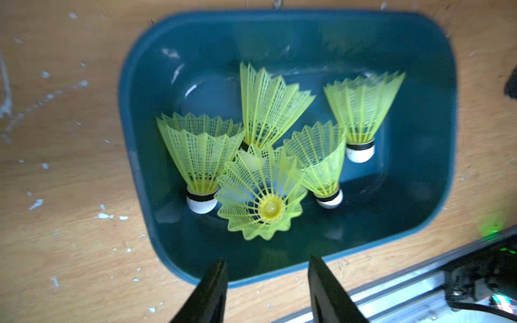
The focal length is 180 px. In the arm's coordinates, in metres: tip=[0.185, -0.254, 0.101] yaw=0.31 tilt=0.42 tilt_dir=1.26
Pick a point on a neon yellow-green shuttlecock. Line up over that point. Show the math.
Neon yellow-green shuttlecock: at (275, 103)
Going straight down, the gripper lands at: (245, 217)
Gap right in the picture ≈ 0.027 m
Gap up in the picture ≈ 0.088 m
Picture right, in the arm's axes = (cos(yaw), sin(yaw)) = (cos(0.31), sin(0.31)) = (0.952, 0.305)
Picture up, in the arm's axes = (-sin(yaw), cos(yaw)) = (-0.305, 0.952)
Move = gap right * picture right + gap up * picture up = 0.027 * (0.952, 0.305) + 0.088 * (-0.305, 0.952) = (-0.001, 0.092) m
Target = tip + move = (0.185, -0.254) + (-0.001, 0.092) = (0.184, -0.162) m
Length of the move = sqrt((-0.001)^2 + 0.092^2) = 0.092 m
Lined up already (within 0.02 m)? 0.092 >= 0.02, so no
